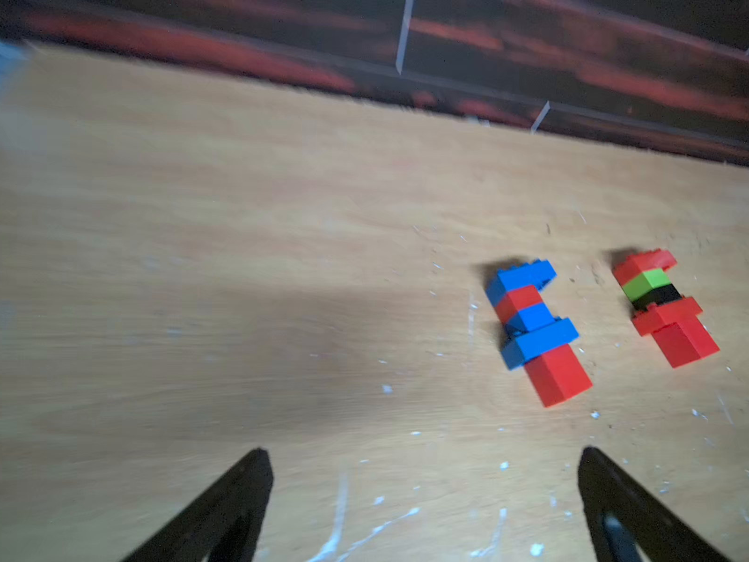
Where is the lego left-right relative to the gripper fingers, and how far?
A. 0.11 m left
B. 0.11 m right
B
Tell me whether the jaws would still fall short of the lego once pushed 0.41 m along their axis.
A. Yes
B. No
B
